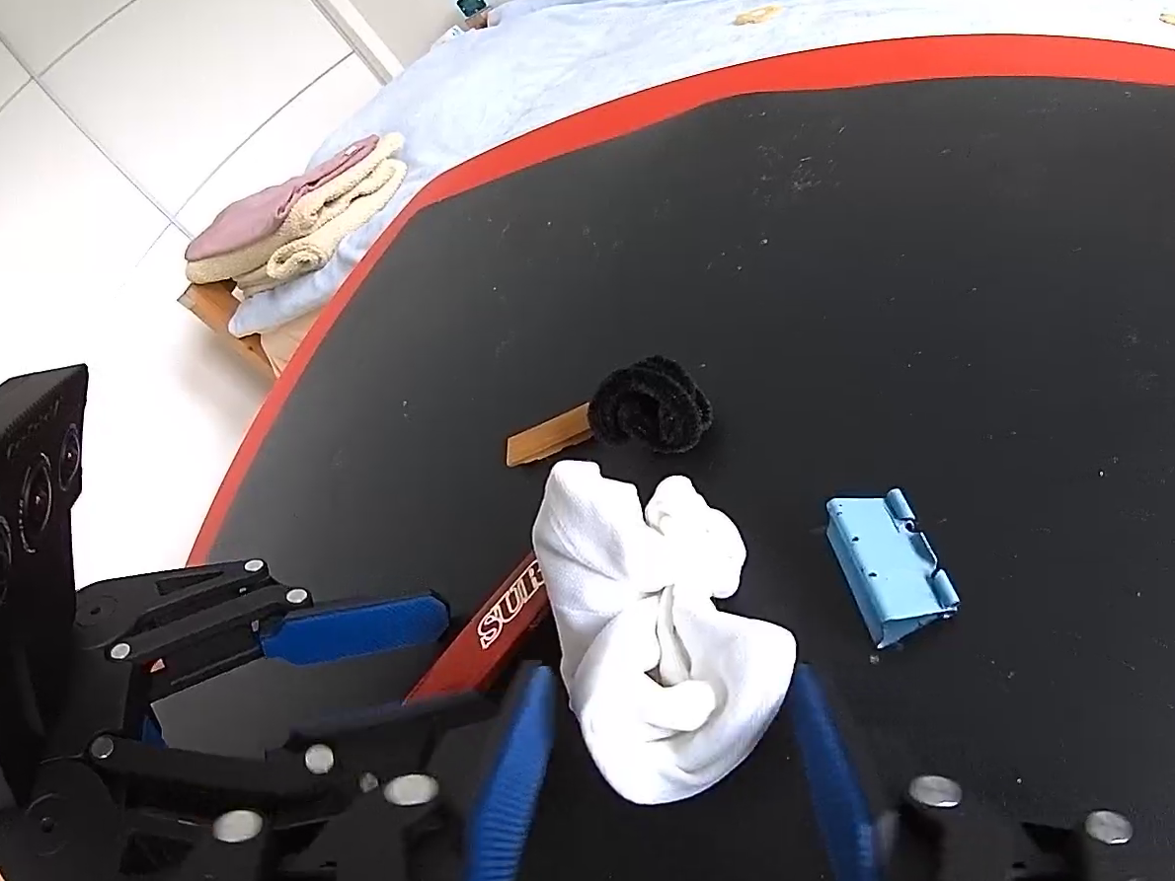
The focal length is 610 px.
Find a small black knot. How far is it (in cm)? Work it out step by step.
Pixel: (649, 401)
Opposite edges: (595, 393), (711, 413)
Size in pixels = sqrt((711 - 595)**2 + (413 - 393)**2) = 118 px
Actual size ~ 3.3 cm
Distance from the camera = focal length * actual size / size in pixels = 610 * 3.3 / 118 = 17.1 cm
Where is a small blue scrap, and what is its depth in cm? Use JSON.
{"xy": [901, 587], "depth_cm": 11.7}
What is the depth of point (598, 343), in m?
0.215
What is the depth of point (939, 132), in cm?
20.0
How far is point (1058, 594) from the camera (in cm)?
11.0
